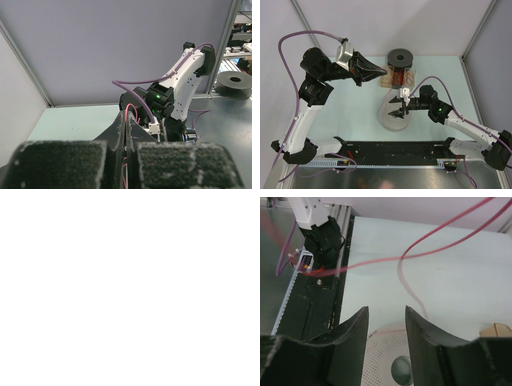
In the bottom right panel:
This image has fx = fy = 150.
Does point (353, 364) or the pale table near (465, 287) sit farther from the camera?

I think the pale table near (465, 287).

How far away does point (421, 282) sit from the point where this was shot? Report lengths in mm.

499 millimeters, roughly.

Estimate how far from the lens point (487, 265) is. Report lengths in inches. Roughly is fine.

It's about 23 inches away.

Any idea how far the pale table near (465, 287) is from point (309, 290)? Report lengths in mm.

Best guess: 484 millimeters.

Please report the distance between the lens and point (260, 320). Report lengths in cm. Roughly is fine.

Its depth is about 37 centimeters.

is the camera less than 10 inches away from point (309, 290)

No.

